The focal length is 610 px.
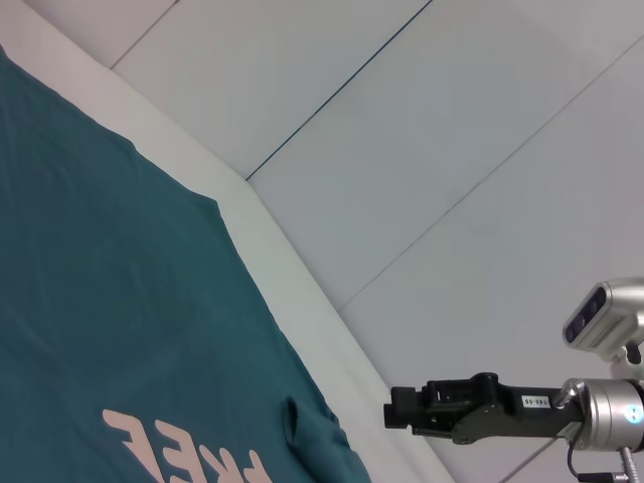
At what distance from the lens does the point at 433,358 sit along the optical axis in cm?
98.6

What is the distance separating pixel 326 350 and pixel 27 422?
1.884ft

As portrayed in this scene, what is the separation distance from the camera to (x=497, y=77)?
109.3cm

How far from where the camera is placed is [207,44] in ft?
3.518

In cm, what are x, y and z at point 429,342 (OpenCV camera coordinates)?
(18.5, 15.8, 99.9)

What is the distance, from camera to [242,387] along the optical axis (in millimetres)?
515

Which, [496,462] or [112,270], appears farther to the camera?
[496,462]

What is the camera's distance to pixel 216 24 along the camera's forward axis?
1.057 metres

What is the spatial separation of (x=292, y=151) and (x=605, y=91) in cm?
59.4

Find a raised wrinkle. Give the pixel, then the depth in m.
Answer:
(294, 423), 0.546 m

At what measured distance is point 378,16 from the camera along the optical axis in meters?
1.208

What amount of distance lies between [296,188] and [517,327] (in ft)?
1.723

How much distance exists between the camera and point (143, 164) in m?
0.752

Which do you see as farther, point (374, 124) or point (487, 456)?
point (374, 124)

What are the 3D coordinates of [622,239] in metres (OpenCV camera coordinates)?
(0.448, -0.009, 0.906)

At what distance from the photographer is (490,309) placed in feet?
3.178

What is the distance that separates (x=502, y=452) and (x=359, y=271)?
1.264ft
